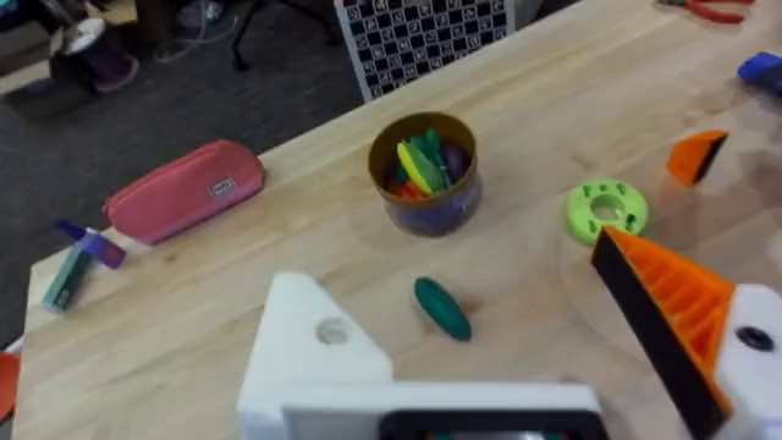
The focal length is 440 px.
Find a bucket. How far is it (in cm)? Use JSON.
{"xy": [430, 218], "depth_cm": 55.3}
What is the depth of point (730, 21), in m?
0.666
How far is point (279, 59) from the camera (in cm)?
252.2
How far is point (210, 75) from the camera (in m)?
2.617
